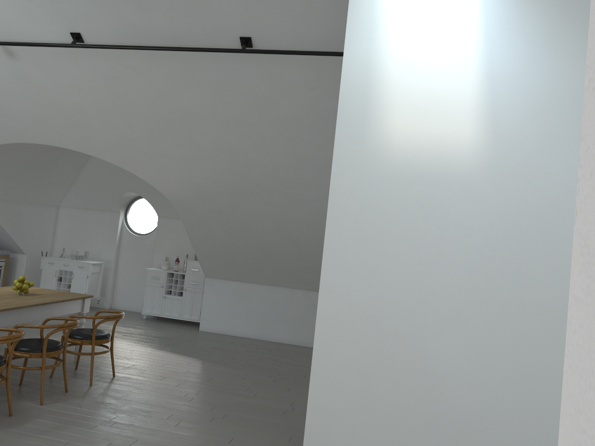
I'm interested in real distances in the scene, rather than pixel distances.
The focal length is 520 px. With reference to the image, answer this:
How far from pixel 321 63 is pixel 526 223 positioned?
9.06 feet

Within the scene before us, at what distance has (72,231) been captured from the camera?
33.6 feet

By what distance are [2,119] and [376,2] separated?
5.55m

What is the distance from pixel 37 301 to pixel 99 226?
16.1 feet

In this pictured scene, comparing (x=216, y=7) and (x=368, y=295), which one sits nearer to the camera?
(x=368, y=295)

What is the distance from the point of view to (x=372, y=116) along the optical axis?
339 cm

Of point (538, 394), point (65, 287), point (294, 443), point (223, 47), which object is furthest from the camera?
point (65, 287)

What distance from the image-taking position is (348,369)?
329 cm

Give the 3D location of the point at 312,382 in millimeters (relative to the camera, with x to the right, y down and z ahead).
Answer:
(96, 1130, 3326)

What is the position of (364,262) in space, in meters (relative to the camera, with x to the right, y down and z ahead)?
(0.43, 0.35, 3.32)

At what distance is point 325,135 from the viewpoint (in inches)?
230

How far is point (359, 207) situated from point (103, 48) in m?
3.54

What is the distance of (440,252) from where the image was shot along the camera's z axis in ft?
10.6

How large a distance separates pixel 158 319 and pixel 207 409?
15.8 feet

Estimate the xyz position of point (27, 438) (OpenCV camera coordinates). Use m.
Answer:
(-2.07, 1.77, 3.94)

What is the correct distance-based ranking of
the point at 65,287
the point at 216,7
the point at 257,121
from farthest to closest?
the point at 65,287 → the point at 257,121 → the point at 216,7

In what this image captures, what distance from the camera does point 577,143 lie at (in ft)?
10.3

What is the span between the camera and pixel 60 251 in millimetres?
10269

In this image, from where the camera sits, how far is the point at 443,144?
10.8 feet

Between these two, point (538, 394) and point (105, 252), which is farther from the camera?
point (105, 252)

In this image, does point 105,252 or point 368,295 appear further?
point 105,252

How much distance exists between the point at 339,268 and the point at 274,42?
2688 millimetres

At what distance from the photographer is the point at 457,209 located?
323cm
